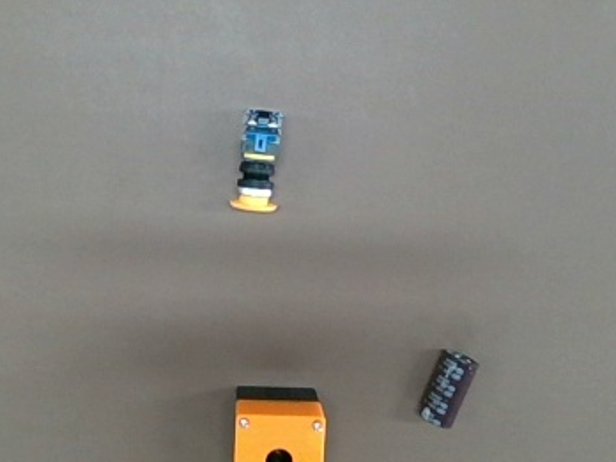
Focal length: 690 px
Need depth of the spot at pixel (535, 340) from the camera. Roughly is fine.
Approximately 619 millimeters.
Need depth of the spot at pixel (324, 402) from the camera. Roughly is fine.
Approximately 609 millimeters.
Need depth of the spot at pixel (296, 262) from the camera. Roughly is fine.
Approximately 587 millimeters.
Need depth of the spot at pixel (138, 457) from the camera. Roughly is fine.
Approximately 600 millimeters.
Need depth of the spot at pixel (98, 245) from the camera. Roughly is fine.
Approximately 567 millimeters.
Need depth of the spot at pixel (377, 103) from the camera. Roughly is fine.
Approximately 573 millimeters.
